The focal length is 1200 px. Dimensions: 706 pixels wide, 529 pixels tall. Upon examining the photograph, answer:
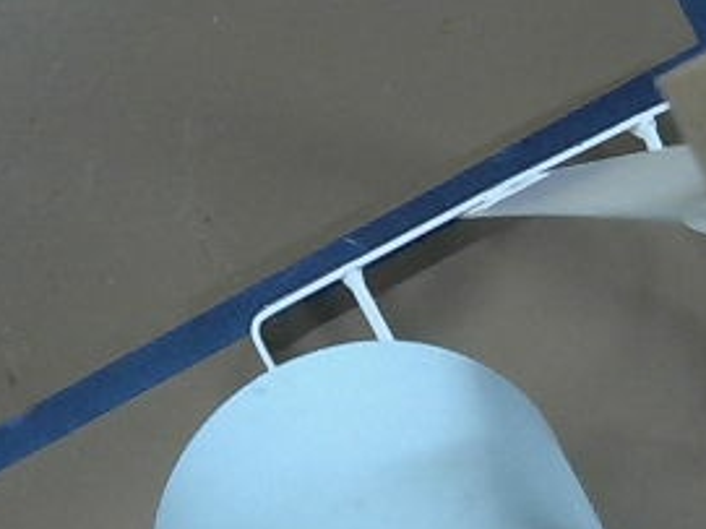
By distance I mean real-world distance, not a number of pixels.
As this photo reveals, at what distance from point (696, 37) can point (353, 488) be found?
0.565 feet

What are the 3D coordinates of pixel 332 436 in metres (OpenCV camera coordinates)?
(-0.003, 0.026, 0.181)

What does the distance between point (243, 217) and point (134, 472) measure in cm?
6.6

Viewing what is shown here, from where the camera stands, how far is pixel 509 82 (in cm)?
29.1

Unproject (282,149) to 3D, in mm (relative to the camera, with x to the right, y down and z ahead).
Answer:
(-17, -27, 288)

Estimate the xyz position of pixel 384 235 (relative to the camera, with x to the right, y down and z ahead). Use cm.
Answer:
(0.8, -0.7, 28.9)

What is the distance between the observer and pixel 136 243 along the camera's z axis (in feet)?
0.940

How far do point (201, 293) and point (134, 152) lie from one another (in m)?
0.037

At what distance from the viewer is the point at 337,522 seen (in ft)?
0.547

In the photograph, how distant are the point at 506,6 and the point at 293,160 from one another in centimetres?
6.4

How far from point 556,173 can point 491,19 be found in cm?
4.0

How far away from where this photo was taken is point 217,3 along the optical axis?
28.6 cm

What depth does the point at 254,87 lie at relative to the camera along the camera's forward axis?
0.942ft

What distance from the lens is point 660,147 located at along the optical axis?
0.290 metres

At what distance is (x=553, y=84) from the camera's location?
291mm

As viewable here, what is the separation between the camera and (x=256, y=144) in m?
0.287

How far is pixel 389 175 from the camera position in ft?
0.949

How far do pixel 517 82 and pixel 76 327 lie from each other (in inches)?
4.74
